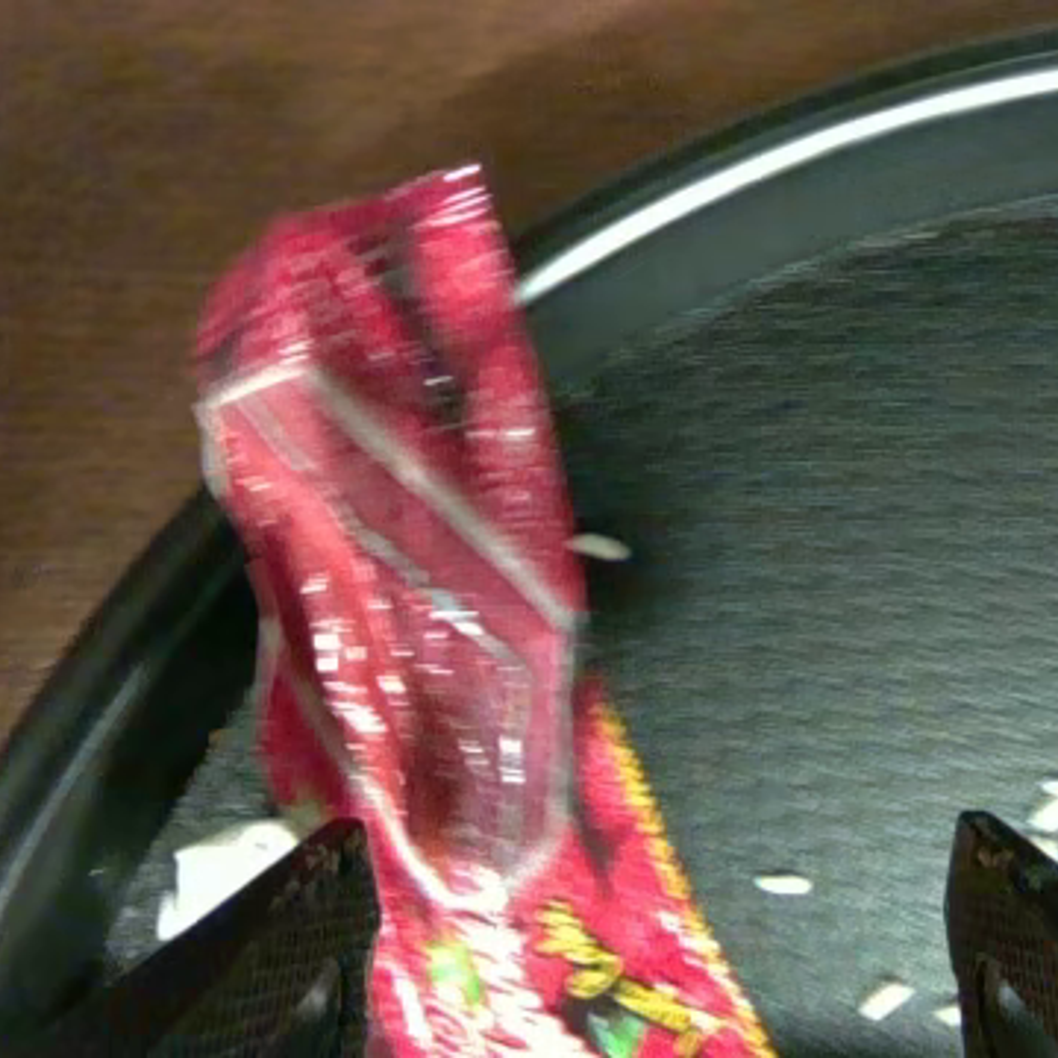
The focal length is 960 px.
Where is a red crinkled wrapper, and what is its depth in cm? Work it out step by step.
Position in the image: (401, 589)
Edges: (265, 723), (586, 618)
Size in the image = sqrt((586 - 265)^2 + (723 - 618)^2) = 338 px
True size ≈ 3.8 cm
Depth = focal length * true size / size in the image = 960 * 3.8 / 338 = 10.8 cm
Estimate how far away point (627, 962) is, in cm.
11.8
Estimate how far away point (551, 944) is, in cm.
11.2
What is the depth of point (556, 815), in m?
0.110
